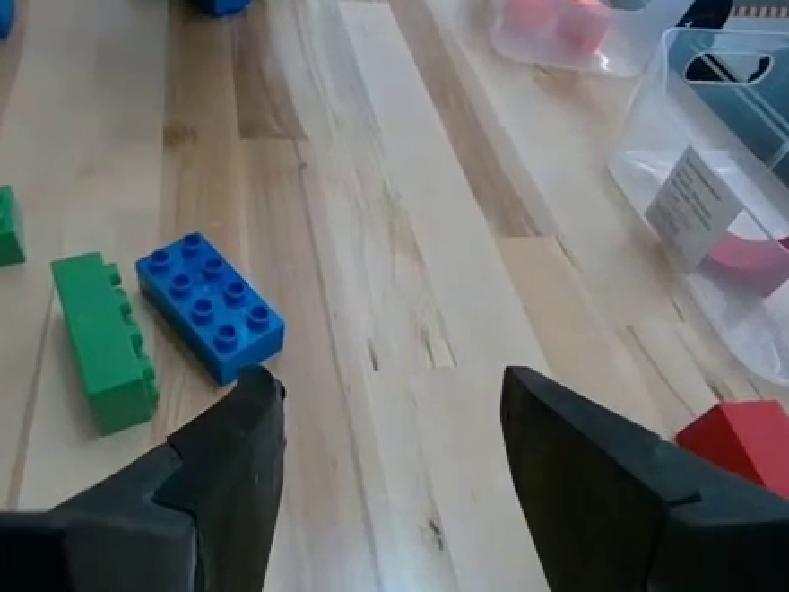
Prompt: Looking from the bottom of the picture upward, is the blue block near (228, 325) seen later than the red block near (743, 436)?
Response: Yes.

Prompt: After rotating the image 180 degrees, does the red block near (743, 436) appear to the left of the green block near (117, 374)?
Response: Yes.

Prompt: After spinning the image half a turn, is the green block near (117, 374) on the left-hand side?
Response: No.

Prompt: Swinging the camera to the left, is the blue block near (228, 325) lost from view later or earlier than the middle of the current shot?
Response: Later.

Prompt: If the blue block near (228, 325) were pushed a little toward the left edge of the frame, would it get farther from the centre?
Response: Yes.

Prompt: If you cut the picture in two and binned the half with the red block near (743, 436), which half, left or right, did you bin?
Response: Right.

